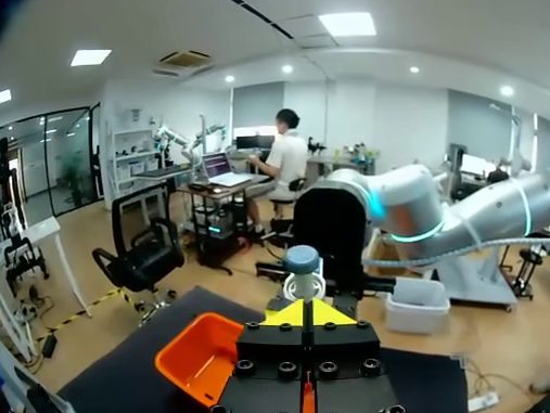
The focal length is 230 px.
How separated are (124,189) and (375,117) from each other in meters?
5.17

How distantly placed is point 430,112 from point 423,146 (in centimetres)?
77.6

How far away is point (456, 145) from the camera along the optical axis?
3551 millimetres

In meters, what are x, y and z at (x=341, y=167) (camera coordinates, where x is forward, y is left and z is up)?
(3.430, -1.014, 0.612)

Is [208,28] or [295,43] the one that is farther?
[295,43]

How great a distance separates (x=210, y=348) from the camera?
0.38 meters

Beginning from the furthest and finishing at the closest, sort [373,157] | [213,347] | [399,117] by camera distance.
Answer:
[399,117] → [373,157] → [213,347]

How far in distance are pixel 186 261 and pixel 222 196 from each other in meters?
0.93

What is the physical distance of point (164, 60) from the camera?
2959 millimetres

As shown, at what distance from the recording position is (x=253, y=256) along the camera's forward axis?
7.436 ft

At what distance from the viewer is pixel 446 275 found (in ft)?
5.05

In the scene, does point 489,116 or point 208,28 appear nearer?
point 208,28

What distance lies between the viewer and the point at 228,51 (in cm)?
312.0

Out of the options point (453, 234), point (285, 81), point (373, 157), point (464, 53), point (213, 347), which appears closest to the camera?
point (453, 234)

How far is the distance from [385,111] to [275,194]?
11.142ft

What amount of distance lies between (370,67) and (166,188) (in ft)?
12.92

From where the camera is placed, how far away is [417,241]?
297 millimetres

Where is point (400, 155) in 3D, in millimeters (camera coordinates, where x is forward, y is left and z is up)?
(4160, -2557, 1083)

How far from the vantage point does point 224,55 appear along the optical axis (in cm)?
330.3

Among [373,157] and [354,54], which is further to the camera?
[373,157]

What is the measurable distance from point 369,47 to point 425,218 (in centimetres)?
348.5

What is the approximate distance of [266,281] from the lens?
1889 mm

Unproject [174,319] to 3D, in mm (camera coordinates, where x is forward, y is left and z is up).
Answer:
(463, 248, -261)
